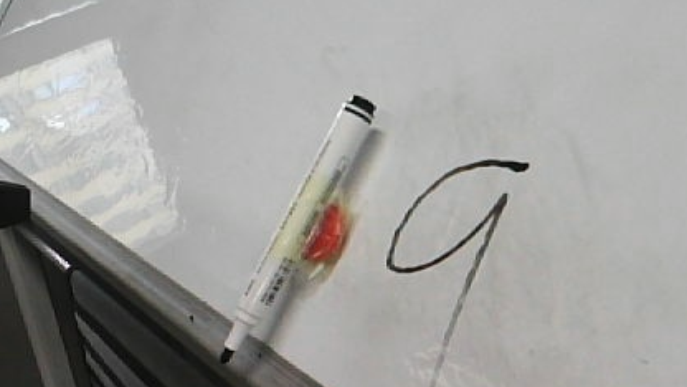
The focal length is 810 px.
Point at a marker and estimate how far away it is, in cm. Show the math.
Position in the image: (350, 128)
Endpoints: (237, 347), (364, 99)
Span in the image = √((364 - 237)² + (347 - 99)²) = 279 px
Actual span ≈ 13.1 cm
Depth = focal length · actual span / span in the image = 810 · 13.1 / 279 = 38.0 cm
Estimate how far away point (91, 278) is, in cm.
56.2
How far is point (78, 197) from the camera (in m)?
0.59
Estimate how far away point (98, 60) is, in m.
0.63
